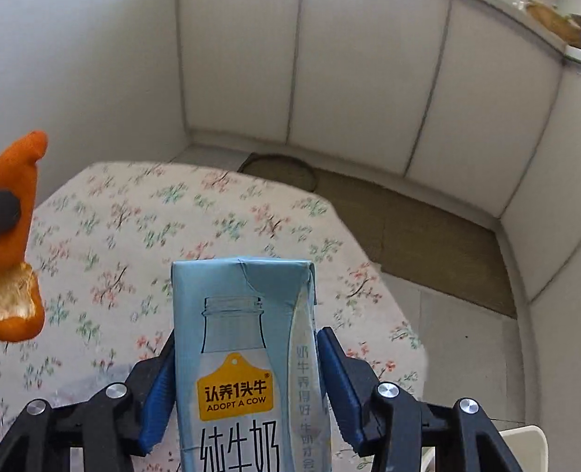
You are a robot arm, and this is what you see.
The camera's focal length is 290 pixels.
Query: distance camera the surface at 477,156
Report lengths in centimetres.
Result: 74.9
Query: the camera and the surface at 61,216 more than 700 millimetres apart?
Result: no
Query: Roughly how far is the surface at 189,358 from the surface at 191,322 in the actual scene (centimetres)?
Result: 1.2
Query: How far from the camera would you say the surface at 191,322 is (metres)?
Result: 0.084
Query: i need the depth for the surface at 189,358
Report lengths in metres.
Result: 0.080
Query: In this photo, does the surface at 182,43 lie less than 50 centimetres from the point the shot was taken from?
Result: no
